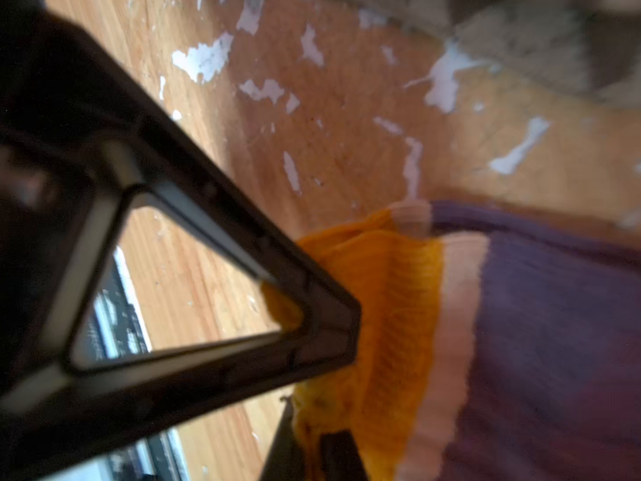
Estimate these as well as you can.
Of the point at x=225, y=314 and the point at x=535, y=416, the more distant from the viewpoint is the point at x=225, y=314.
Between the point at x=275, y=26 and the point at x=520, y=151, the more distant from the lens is the point at x=275, y=26.
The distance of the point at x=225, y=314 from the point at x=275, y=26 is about 11.6 cm.
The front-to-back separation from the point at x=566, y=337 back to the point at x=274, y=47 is 3.1 cm.
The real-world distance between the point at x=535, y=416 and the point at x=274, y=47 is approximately 13.8 cm.
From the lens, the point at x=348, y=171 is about 10.3 cm away.
